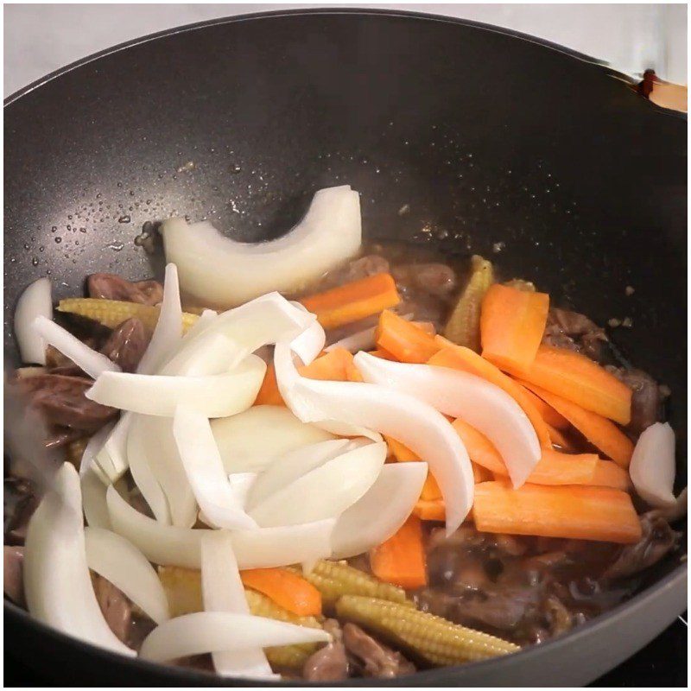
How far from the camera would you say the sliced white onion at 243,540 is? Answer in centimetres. 39.5 centimeters.
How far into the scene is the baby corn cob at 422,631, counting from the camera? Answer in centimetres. 38.1 centimeters.
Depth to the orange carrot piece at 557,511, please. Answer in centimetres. 42.3 centimeters.
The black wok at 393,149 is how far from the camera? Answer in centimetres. 53.0 centimeters.
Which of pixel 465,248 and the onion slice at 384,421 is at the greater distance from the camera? Pixel 465,248.
